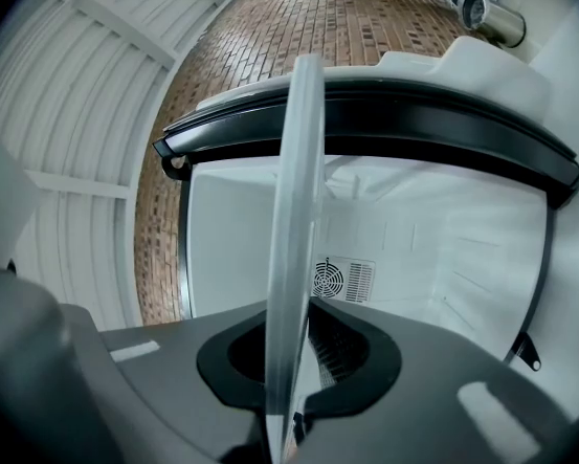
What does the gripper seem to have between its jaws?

A thin white panel or strip

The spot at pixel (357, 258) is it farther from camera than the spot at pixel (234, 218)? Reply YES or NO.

YES

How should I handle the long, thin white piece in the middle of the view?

Hold it firmly but gently, and move it slowly so it doesn't knock against the black-edged rim.

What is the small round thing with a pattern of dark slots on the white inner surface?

It looks like a round vent, with a rectangular slotted grille right beside it.

